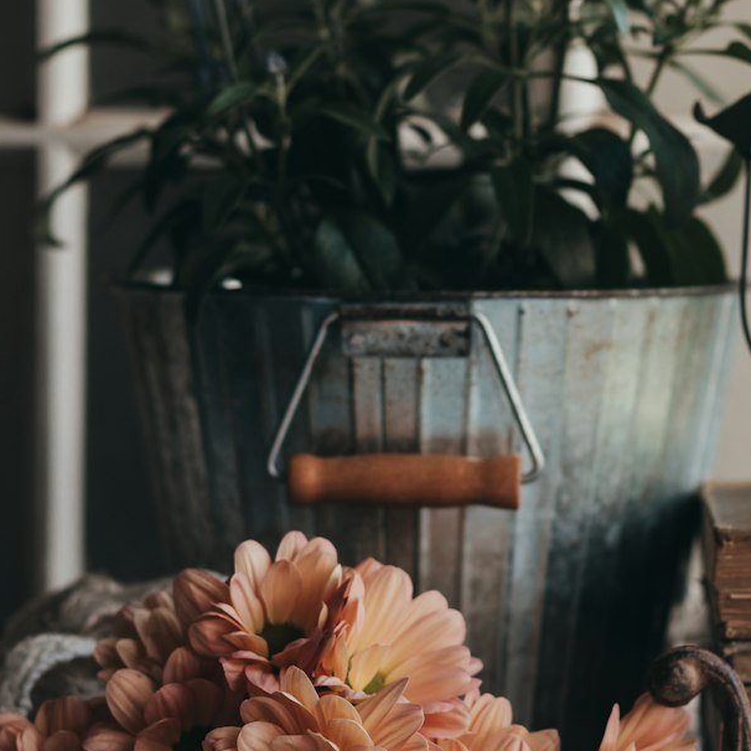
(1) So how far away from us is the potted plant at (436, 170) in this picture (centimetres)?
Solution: 96.6 cm
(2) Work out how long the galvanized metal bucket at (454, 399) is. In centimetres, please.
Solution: 22.6 cm
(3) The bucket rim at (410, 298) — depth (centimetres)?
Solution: 87.5 cm
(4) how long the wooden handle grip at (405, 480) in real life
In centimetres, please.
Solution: 8.6 cm
